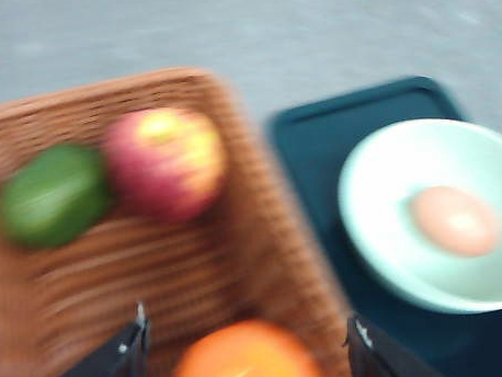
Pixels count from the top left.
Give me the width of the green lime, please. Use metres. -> 0.074 m
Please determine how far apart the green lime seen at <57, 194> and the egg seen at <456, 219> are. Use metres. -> 0.278 m
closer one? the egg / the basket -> the basket
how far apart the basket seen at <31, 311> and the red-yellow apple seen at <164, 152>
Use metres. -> 0.131 m
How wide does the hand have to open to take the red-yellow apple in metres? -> 0.075 m
